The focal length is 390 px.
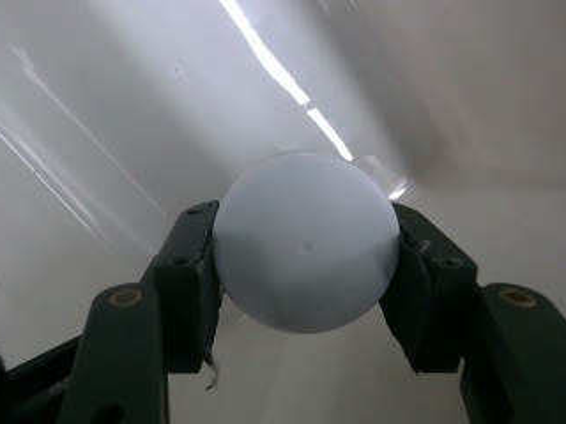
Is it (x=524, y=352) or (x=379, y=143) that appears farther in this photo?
(x=379, y=143)

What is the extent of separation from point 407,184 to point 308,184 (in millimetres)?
113

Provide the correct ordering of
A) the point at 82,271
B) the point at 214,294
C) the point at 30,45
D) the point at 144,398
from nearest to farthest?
the point at 144,398 < the point at 214,294 < the point at 30,45 < the point at 82,271

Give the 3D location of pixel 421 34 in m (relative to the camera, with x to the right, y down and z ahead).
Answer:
(0.058, -0.075, 0.164)

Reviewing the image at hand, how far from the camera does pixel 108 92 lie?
0.158 meters

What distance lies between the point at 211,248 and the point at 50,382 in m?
0.038

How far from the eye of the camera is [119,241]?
172 millimetres

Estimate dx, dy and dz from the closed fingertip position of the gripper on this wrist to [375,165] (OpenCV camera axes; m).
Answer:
(0.038, -0.028, 0.065)

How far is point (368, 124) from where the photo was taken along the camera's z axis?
17.4 centimetres

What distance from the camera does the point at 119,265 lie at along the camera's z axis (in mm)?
174

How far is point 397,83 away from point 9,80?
0.164m

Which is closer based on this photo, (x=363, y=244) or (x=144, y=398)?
(x=144, y=398)

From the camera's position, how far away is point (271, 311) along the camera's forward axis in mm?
86

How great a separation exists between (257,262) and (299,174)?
0.84 inches

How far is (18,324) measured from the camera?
17.6 centimetres

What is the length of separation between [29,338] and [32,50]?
0.429 feet

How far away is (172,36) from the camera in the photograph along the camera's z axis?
0.513 ft

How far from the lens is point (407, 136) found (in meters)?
0.177

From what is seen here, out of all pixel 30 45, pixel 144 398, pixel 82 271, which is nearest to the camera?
pixel 144 398

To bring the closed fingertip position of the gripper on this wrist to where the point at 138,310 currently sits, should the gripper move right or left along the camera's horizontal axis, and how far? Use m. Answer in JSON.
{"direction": "left", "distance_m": 0.028}

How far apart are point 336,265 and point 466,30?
5.16 inches

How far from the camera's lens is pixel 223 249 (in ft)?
0.279

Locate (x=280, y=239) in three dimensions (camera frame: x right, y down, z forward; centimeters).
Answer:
(-0.1, 0.6, 8.4)

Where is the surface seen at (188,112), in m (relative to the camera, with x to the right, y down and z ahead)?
(-0.041, -0.043, 0.163)

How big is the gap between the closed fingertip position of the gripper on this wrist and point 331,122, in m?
0.077

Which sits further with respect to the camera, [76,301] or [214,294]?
[76,301]

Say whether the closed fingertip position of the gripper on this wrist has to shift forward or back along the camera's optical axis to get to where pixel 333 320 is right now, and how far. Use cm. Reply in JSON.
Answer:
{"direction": "back", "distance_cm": 2.6}
